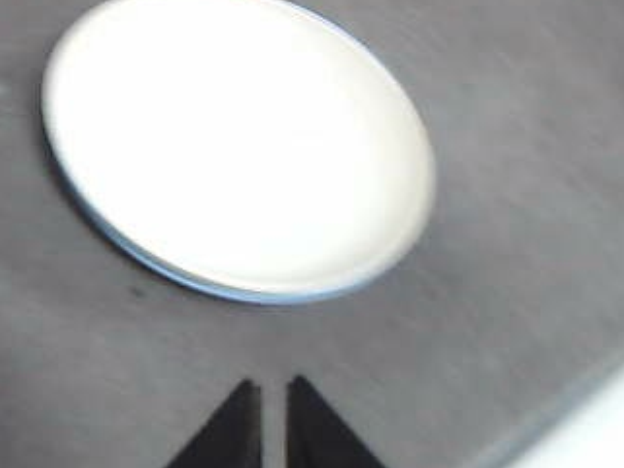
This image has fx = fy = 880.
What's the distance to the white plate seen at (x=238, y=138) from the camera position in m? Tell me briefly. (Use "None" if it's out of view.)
Roughly 0.479 metres.
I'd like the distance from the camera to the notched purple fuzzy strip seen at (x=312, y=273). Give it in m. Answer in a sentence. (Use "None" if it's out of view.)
None
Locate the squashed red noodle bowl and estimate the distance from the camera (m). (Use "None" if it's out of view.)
None
